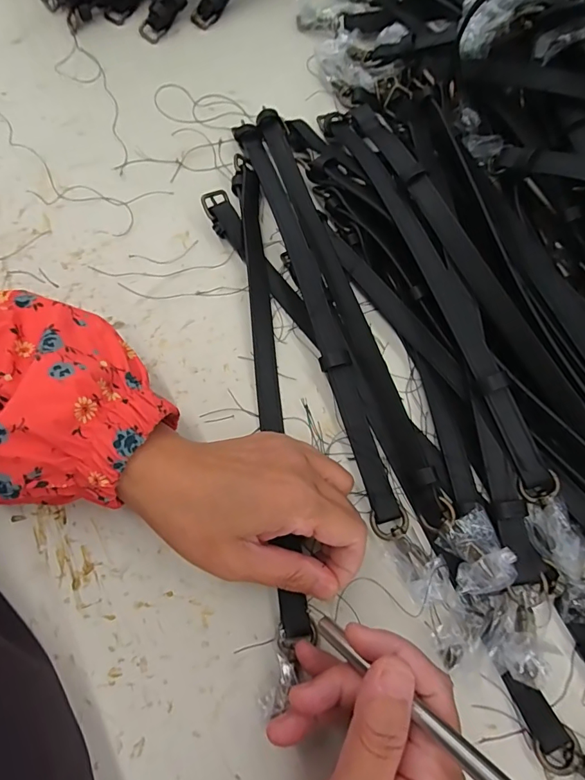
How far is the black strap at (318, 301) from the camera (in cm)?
31.7
